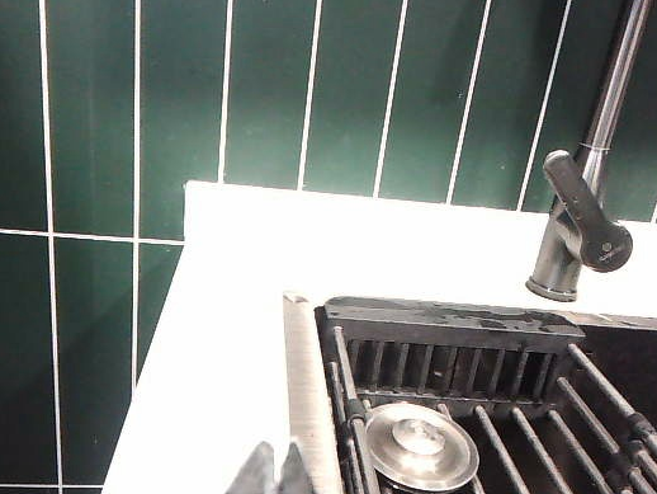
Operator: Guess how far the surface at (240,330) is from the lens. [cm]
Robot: Its depth is about 41.5 cm.
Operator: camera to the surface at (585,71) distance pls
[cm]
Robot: About 55.8 cm.
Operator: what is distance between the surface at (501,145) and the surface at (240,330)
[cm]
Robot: Looks like 33.0 cm.
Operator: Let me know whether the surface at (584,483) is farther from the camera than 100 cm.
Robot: No
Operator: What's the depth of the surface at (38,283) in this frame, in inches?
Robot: Roughly 22.3 in.
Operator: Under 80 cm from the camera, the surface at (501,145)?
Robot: Yes
